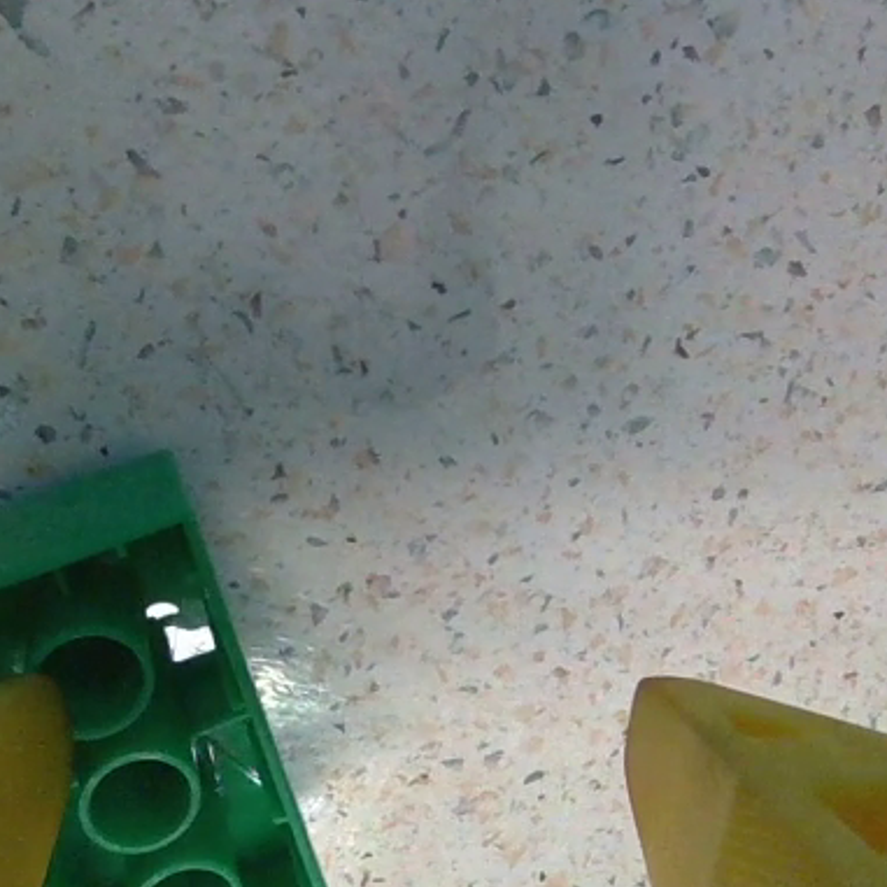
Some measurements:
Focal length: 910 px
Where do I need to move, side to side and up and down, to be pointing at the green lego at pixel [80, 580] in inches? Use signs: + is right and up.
-1.1, 0.4
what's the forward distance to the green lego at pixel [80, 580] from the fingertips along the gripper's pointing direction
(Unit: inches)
0.4
